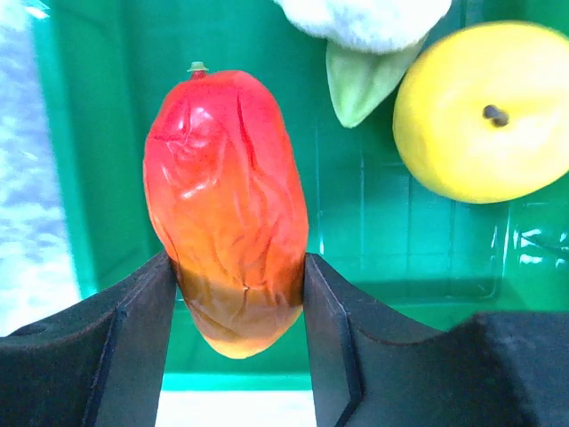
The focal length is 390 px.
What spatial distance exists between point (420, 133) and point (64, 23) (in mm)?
158

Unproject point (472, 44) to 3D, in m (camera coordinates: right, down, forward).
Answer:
(0.073, -0.066, 0.155)

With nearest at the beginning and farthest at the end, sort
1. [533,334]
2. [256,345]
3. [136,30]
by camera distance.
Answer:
1. [533,334]
2. [256,345]
3. [136,30]

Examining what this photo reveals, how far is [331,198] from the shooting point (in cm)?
23.2

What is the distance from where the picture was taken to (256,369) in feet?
0.639

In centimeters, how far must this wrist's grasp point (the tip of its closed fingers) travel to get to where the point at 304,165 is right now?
9.5

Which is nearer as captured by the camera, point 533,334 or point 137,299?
point 533,334

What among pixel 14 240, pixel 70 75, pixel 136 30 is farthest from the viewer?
pixel 14 240

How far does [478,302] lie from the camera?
0.800 feet

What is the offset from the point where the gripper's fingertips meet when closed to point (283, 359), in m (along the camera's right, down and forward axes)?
(0.016, 0.058, 0.053)

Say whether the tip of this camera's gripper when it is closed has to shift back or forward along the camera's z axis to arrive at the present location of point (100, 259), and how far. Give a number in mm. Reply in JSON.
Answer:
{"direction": "forward", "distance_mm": 33}

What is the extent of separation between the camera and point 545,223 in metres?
0.204

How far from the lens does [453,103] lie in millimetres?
154

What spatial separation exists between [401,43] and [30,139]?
21.6 centimetres

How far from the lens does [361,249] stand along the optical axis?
0.240m

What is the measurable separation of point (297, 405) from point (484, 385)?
0.850 ft

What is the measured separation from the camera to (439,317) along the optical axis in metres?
0.238

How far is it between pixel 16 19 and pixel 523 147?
268 millimetres

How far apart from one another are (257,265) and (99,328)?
0.192ft

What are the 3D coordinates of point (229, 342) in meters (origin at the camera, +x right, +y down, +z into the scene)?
(-0.020, 0.046, 0.137)

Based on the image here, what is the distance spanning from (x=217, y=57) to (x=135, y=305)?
0.533 ft

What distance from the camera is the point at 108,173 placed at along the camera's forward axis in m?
0.190

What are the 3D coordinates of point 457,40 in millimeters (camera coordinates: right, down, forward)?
(69, -70, 159)

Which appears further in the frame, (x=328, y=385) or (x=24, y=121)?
(x=24, y=121)

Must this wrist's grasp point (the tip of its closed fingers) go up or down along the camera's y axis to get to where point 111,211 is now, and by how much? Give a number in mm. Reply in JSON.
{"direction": "up", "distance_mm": 19}

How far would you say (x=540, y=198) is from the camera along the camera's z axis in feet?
0.678

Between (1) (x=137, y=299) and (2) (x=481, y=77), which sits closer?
(1) (x=137, y=299)
